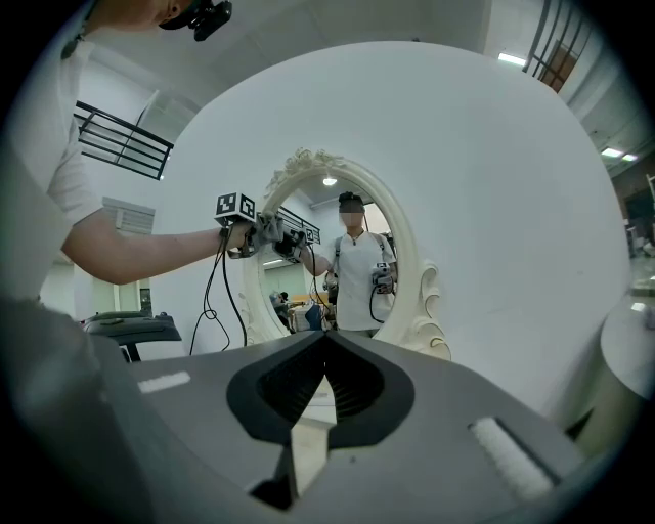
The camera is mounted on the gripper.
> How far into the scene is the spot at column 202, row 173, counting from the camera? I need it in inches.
28.5 in.
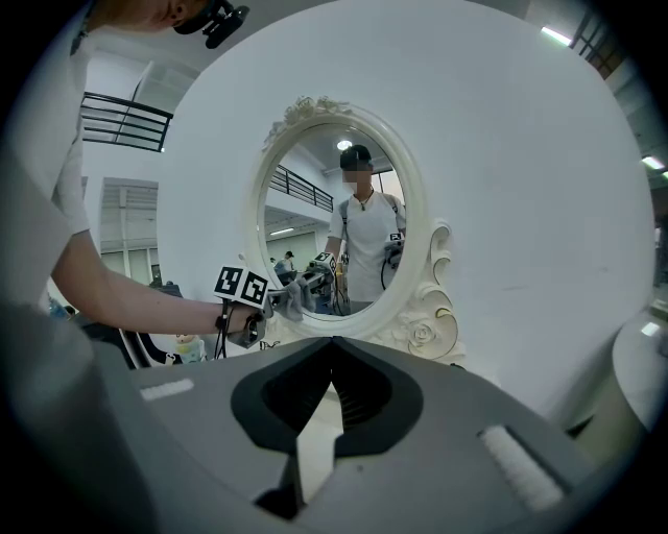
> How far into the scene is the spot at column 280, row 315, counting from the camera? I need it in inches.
18.5 in.
